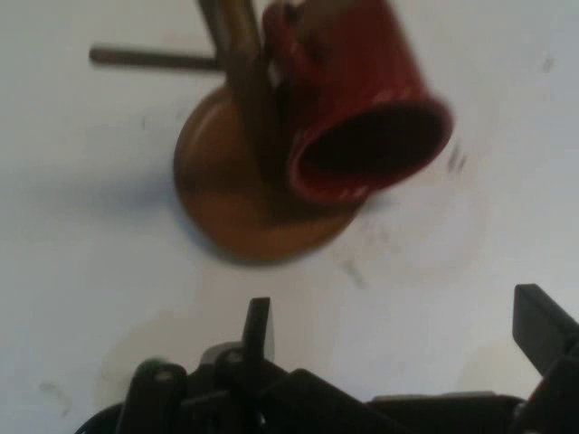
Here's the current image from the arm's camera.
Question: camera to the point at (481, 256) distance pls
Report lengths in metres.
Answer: 0.380 m

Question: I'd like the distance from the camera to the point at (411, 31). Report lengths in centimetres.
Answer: 43.6 cm

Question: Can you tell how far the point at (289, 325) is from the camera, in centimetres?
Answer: 37.6 cm

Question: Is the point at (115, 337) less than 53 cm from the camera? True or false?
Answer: true

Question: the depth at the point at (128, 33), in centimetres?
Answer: 45.9 cm

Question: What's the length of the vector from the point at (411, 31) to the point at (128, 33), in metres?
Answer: 0.232 m

